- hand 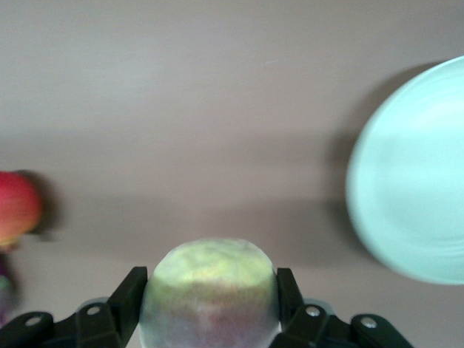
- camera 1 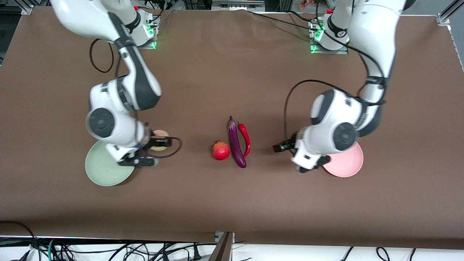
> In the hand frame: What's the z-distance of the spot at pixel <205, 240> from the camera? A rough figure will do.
Around 15 cm
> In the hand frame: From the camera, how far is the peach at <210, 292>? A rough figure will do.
Around 13 cm
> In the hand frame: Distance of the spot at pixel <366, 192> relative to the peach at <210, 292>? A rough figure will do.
Around 22 cm
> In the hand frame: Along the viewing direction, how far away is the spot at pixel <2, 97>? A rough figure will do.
Around 31 cm
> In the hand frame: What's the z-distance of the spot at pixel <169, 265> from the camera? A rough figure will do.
Around 14 cm
